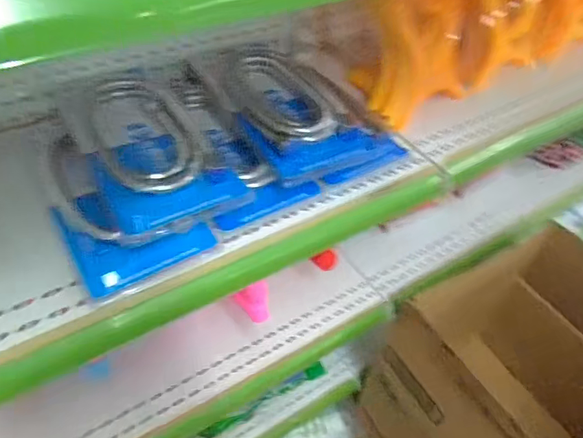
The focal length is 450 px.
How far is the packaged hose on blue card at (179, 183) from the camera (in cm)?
52.4
